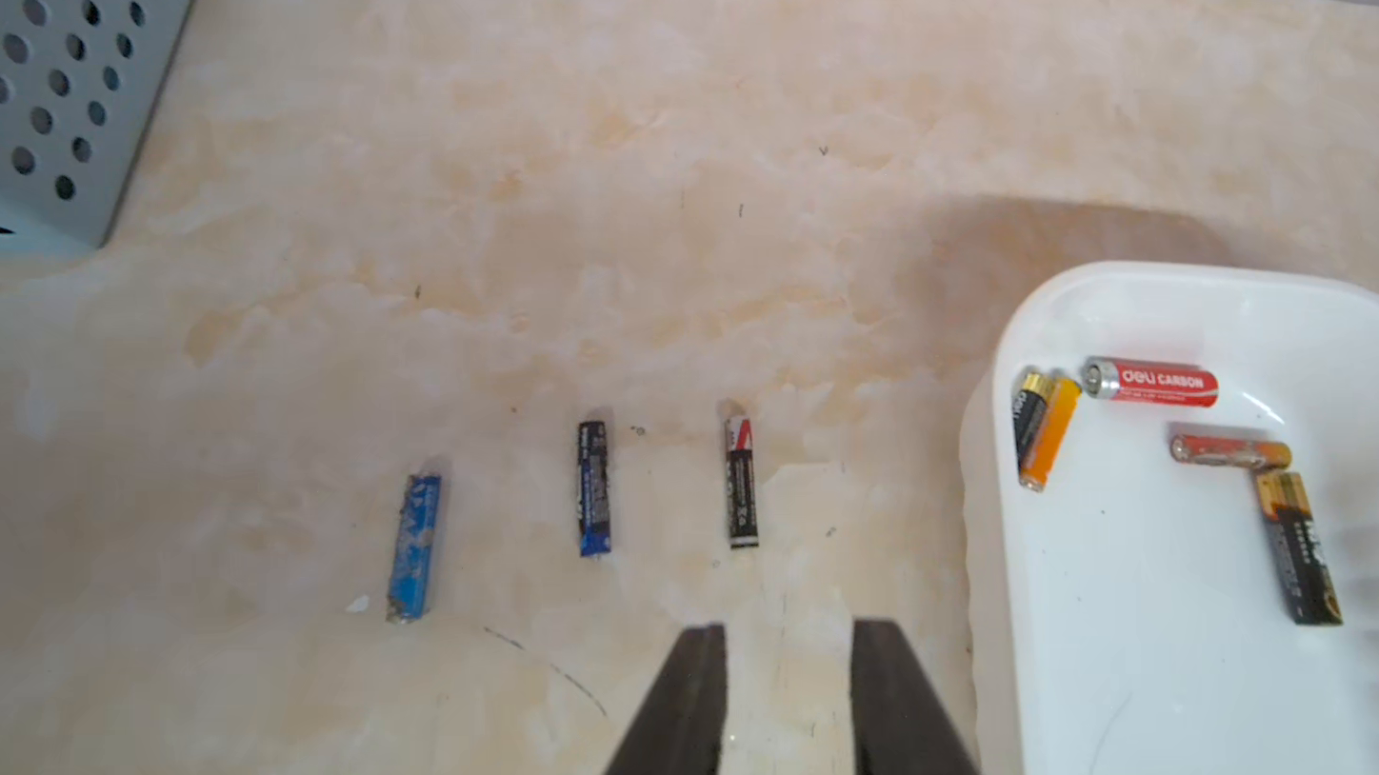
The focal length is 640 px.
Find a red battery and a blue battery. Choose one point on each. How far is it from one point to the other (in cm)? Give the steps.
Red battery: pixel (1147, 382), depth ≈ 24.9 cm
Blue battery: pixel (409, 576), depth ≈ 20.6 cm
Gap across the image ≈ 26.6 cm
Depth gap = 24.9 − 20.6 = 4.3 cm
Distance = √(gap across the image² + depth gap²) = √(26.6² + 4.3²) = 26.9 cm
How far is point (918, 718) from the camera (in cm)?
7.2
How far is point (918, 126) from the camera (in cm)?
30.7
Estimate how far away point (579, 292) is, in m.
0.26
